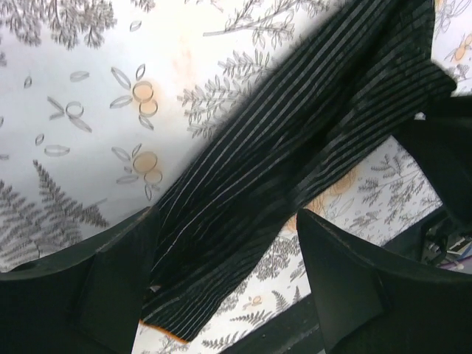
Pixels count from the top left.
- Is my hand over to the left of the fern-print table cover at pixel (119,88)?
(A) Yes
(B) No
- B
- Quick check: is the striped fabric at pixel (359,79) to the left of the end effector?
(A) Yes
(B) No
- B
